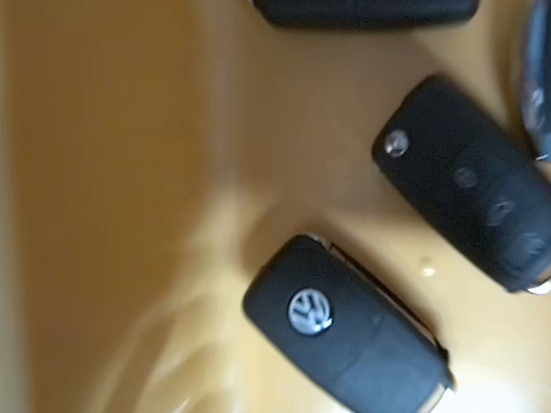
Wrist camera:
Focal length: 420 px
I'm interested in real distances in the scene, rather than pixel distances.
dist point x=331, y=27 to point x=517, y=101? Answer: 6.1 cm
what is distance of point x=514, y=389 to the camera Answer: 13.2 cm
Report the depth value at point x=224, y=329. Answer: 15.2 cm
